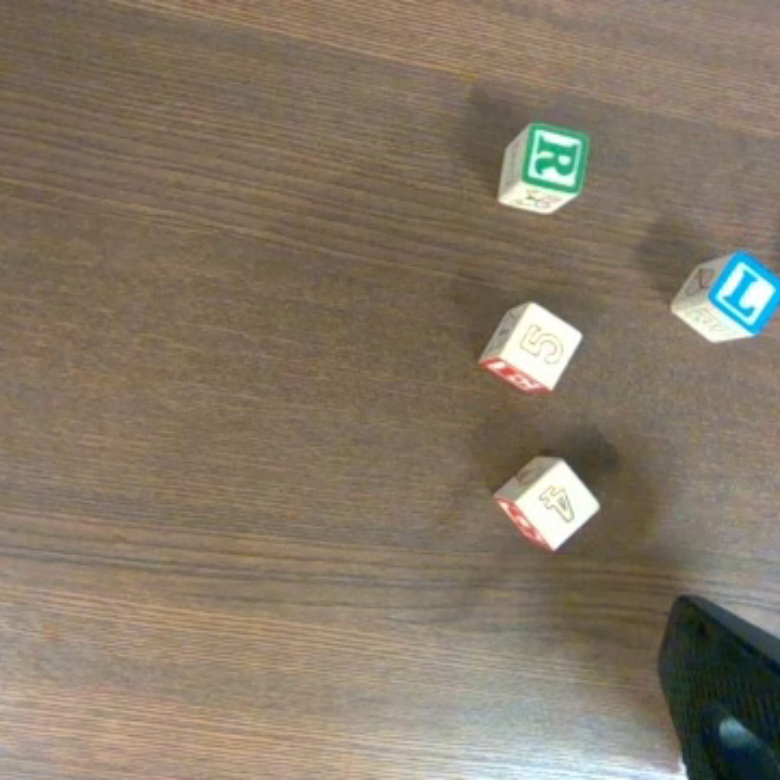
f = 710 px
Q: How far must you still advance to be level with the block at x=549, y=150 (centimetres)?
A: About 27.3 centimetres.
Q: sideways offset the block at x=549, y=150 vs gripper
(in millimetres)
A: Right: 106 millimetres.
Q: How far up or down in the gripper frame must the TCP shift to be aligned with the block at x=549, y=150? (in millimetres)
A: Up: 29 millimetres.
